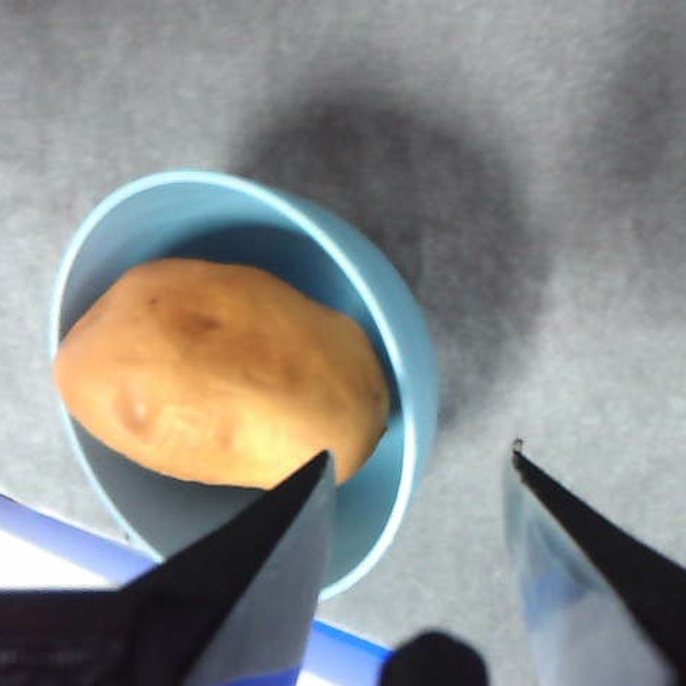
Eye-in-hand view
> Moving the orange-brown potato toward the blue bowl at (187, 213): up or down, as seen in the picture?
Up
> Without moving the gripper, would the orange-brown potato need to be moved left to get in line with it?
No
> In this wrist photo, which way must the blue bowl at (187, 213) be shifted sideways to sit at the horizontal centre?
Right
